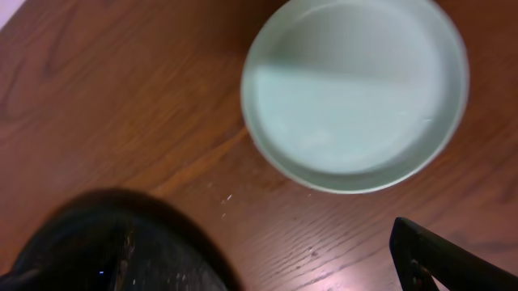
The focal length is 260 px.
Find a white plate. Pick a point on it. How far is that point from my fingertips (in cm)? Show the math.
Where the fingertips would meet: at (256, 240), depth ≈ 9.5 cm
White plate: at (357, 79), depth ≈ 24.9 cm
Forward = object depth − fingertip depth = 24.9 − 9.5 = 15.4 cm
Right of the fingertips ≈ 9.6 cm
Down from the fingertips ≈ -9.7 cm
Straight-line distance = √(forward² + right² + down²) = √(15.4² + 9.6² + (-9.7)²) = 20.6 cm
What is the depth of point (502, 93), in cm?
22.5
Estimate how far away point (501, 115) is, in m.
0.23
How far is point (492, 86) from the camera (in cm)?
22.7
